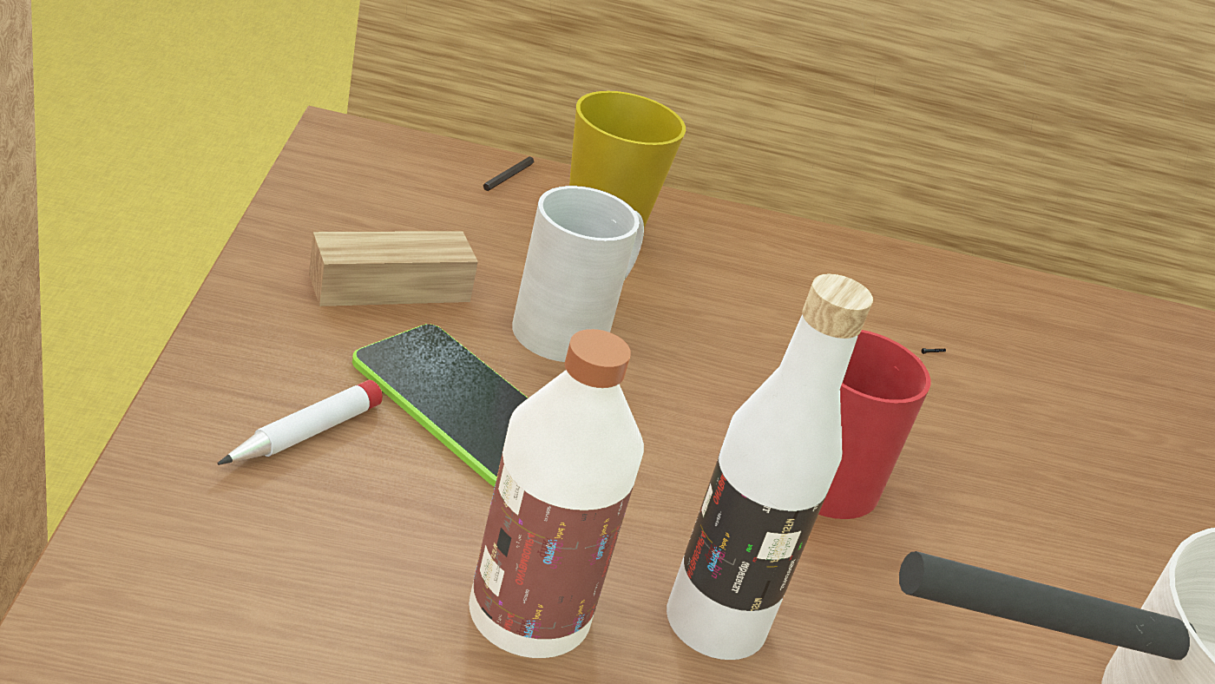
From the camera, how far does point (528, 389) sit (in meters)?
0.903

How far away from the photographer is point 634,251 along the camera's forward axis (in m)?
0.980

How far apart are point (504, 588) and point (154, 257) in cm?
173.2

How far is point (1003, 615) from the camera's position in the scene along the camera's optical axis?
2.200ft

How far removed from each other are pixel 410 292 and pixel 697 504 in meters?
0.264

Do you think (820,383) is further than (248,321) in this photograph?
No

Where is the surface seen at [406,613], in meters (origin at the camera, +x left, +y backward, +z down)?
(0.109, -0.719, 0.147)

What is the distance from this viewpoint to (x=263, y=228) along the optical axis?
992 mm

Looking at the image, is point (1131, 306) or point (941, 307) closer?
point (941, 307)

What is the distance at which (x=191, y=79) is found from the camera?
278.6 cm

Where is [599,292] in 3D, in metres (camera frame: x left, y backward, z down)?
(0.006, -0.909, -0.034)

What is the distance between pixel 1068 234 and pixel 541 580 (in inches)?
39.55

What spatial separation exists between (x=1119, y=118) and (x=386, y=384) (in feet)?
2.994

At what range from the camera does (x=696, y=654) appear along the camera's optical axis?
741 mm

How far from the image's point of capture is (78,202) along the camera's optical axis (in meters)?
2.328

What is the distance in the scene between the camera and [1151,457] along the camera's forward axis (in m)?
1.004

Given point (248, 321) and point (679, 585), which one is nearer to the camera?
point (679, 585)

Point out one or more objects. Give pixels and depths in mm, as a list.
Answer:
- mug [574,267]: 893 mm
- bottle [769,483]: 669 mm
